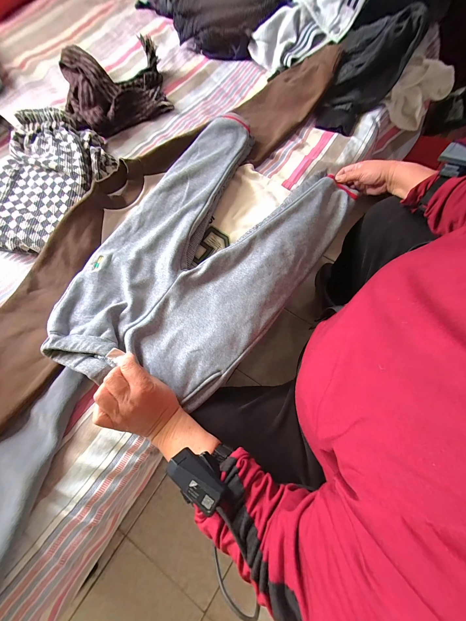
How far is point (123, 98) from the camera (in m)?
0.576
